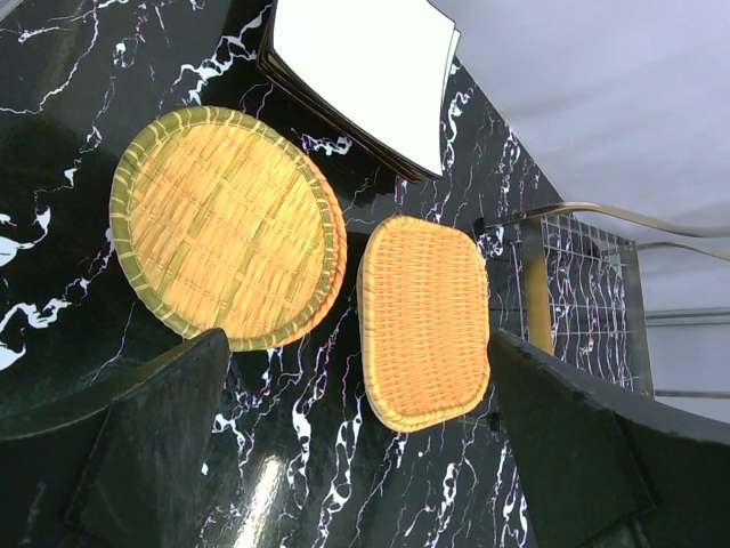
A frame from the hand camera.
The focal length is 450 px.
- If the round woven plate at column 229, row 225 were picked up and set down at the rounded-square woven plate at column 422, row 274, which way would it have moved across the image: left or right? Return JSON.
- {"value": "right"}
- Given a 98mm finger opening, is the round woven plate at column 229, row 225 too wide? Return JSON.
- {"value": true}
